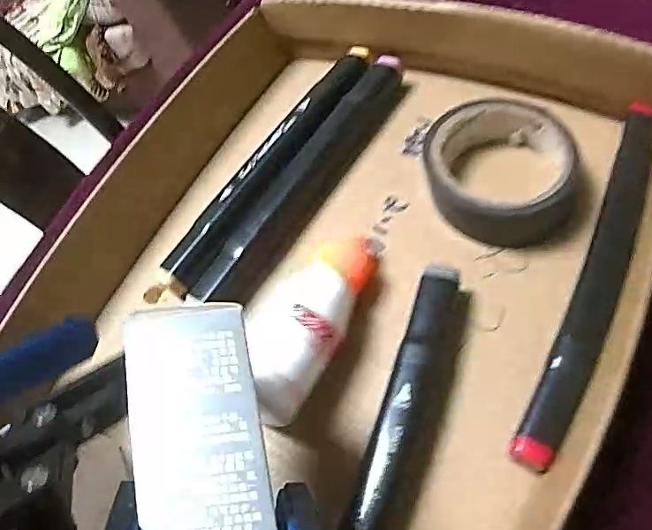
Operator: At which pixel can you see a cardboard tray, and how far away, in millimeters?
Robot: <467, 25>, 212 millimeters
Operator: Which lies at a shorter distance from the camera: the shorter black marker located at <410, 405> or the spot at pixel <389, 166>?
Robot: the shorter black marker located at <410, 405>
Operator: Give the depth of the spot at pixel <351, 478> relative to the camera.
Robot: 158 millimeters
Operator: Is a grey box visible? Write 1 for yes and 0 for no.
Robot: 1
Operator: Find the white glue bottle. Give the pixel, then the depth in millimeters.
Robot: <308, 334>, 161 millimeters
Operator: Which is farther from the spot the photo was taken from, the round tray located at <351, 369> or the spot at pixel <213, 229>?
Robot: not in this picture
